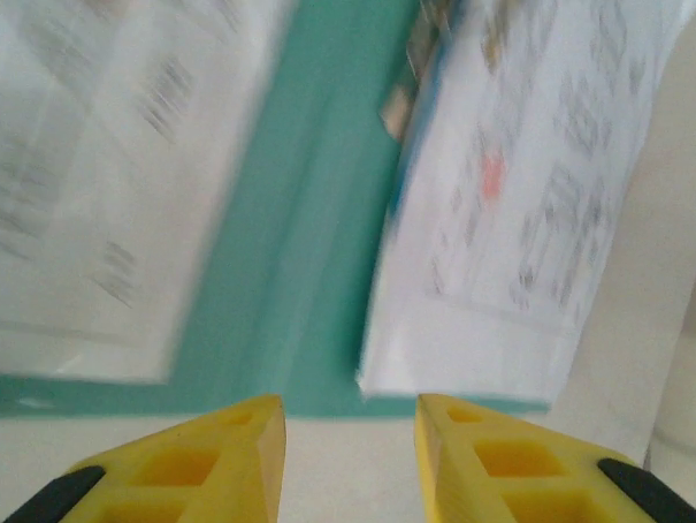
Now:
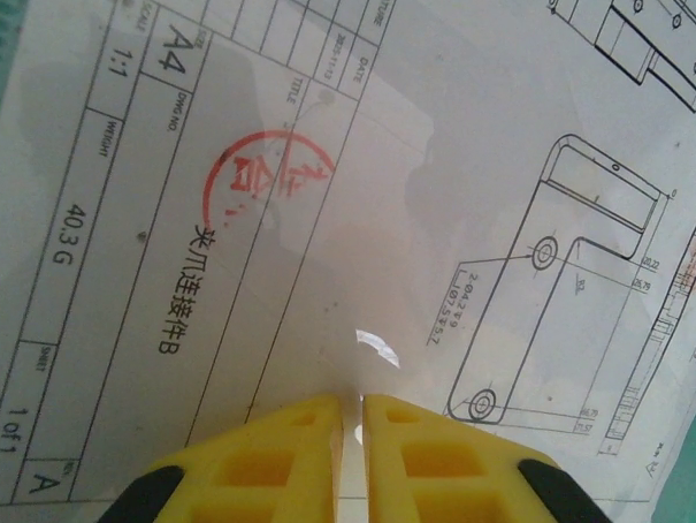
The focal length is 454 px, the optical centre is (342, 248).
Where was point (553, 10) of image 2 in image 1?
out of view
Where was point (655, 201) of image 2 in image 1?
out of view
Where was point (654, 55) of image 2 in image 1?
out of view
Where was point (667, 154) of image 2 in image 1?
out of view
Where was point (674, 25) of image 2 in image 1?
out of view
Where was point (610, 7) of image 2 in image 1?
out of view
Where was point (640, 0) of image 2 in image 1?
out of view
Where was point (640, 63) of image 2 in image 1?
out of view
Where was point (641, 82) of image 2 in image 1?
out of view
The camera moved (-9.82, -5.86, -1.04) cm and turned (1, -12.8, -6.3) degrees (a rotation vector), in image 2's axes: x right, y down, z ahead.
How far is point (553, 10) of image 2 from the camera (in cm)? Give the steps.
Same point in image 1: out of view, so can't triangulate
Depth by eye ≈ 8.9 cm
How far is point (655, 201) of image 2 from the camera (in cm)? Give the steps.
Same point in image 1: out of view, so can't triangulate
Depth by eye ≈ 11.8 cm
